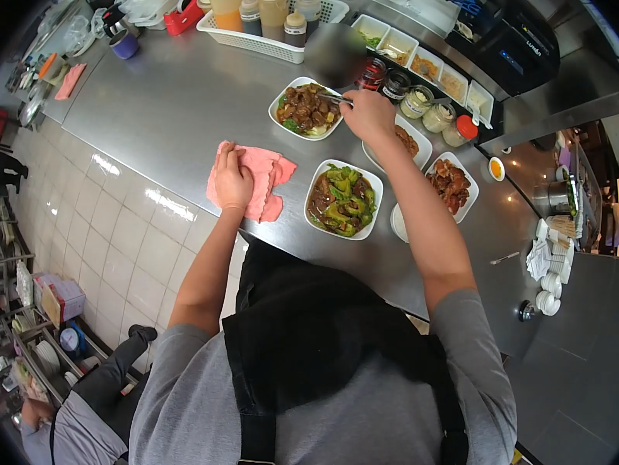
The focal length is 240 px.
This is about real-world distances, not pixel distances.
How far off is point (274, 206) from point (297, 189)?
6.1 centimetres

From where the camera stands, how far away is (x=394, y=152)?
327 mm

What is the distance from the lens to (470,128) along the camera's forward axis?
450mm

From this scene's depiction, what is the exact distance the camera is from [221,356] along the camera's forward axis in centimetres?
19.0

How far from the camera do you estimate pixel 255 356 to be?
18.2 centimetres

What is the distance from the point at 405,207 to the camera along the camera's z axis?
0.333 m

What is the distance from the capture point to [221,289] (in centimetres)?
36.9

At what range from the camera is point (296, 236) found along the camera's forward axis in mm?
516

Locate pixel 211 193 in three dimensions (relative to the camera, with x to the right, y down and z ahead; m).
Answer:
(-0.214, -0.086, 0.485)

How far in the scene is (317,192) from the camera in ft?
1.594

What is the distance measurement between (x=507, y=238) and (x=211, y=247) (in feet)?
2.821

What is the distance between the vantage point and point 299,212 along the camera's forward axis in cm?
51.6

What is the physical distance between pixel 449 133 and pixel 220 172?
573 mm

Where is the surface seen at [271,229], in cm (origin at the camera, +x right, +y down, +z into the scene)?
(-8.3, -0.7, 51.3)

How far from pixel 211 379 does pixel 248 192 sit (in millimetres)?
378

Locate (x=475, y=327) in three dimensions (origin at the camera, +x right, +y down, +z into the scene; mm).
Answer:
(190, 107, 208)
